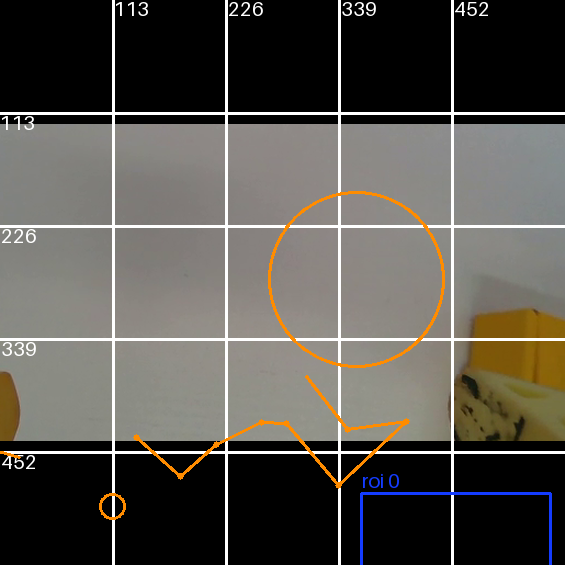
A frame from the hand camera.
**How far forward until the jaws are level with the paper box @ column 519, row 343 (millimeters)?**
104mm.

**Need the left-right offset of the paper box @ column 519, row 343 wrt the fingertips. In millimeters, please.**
145mm right.

